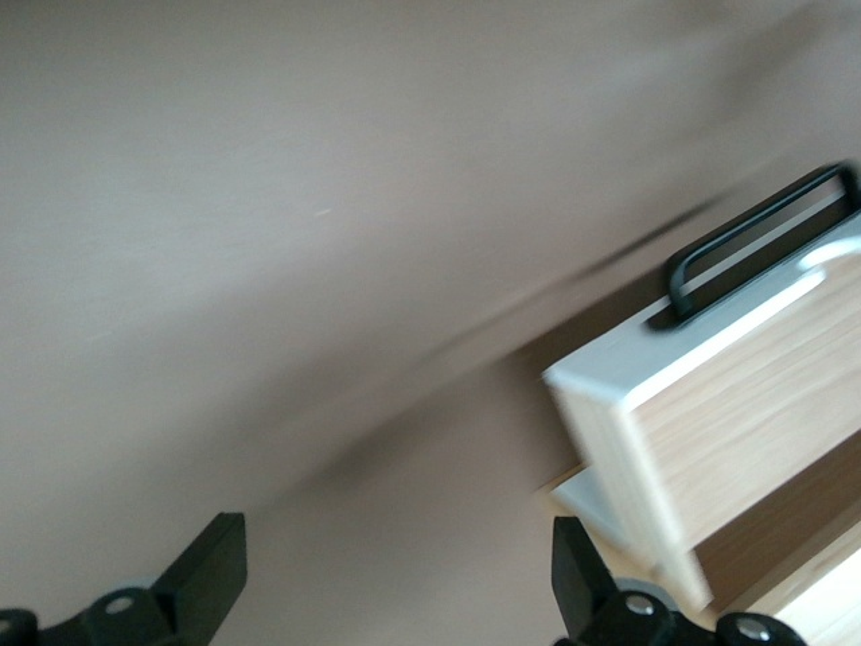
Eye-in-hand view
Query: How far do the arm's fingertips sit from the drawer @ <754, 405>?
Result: I estimate 31.6 centimetres.
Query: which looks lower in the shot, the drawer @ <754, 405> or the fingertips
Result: In the shot, the fingertips appear lower than the drawer @ <754, 405>.
